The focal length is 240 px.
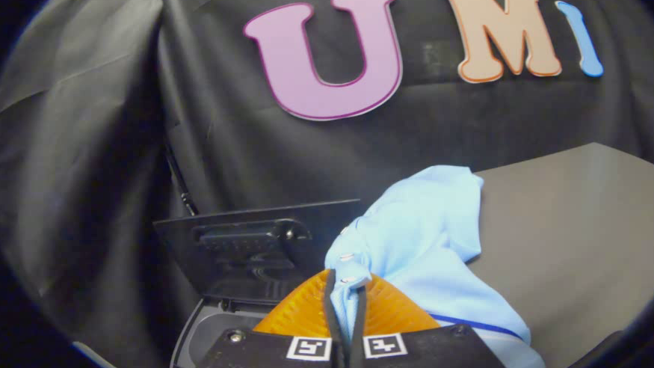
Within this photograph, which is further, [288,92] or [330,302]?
[288,92]

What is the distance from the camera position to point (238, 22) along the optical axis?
385 mm

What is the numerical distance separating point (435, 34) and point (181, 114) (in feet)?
1.83

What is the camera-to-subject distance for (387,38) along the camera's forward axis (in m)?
0.36

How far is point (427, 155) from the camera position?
0.46m

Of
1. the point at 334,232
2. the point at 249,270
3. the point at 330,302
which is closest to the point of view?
the point at 330,302

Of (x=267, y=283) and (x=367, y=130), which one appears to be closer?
(x=267, y=283)

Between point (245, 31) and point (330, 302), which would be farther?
point (245, 31)

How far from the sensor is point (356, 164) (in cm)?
49.4

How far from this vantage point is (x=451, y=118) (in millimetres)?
421

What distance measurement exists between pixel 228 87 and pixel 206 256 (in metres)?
0.38

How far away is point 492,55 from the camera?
33.3 centimetres

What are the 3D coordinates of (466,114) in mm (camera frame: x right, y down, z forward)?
(276, -156, 412)

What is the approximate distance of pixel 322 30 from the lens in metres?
0.38

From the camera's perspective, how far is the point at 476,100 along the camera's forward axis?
0.39 meters

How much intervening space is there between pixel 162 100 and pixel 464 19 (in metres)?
0.67

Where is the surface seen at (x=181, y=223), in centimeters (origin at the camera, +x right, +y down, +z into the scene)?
(-22.6, 7.2, 32.7)

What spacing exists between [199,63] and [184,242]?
0.42 meters

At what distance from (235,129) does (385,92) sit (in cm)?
32.4

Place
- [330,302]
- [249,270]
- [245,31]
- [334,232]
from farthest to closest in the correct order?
[245,31]
[249,270]
[334,232]
[330,302]

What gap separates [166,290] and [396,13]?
0.79 metres

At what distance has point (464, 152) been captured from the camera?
17.67 inches

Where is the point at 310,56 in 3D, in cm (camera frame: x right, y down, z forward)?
(-3.6, -27.8, 40.9)
